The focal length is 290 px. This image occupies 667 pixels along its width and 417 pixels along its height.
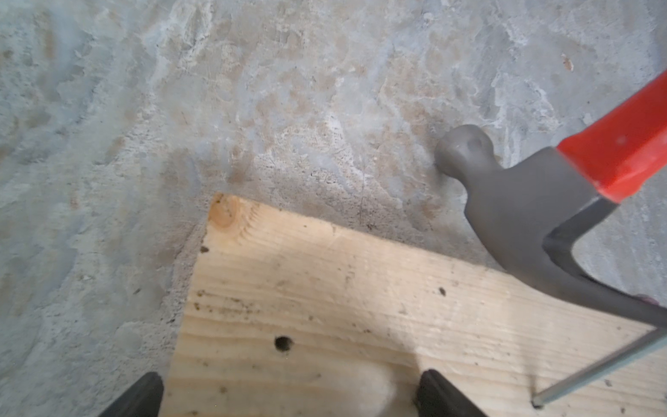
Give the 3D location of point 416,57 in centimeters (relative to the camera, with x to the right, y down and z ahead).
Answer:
(5.1, -9.1, 19.7)

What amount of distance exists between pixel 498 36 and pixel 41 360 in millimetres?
315

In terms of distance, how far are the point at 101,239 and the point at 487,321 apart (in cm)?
15.6

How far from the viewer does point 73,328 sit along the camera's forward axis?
0.096 m

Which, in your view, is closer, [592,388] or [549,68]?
[592,388]

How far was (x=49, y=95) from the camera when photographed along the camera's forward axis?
0.109m

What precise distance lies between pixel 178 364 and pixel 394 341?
2.61 inches

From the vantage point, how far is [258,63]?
153mm

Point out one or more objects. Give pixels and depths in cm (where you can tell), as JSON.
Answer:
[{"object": "wooden block", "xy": [336, 296], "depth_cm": 9.3}, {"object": "nail", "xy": [603, 366]}]

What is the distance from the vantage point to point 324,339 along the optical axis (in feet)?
0.286

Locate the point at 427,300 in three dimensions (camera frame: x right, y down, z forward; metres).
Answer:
(0.032, 0.031, 0.107)

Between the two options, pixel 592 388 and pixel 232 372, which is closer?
pixel 232 372

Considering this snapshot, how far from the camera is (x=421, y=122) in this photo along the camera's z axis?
0.189 meters

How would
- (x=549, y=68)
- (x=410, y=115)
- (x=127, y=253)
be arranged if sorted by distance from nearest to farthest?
(x=127, y=253) → (x=410, y=115) → (x=549, y=68)

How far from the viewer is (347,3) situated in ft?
0.605

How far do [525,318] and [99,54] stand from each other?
21.0 centimetres

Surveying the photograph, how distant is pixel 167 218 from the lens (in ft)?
0.391

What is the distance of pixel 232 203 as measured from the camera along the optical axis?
3.46 inches
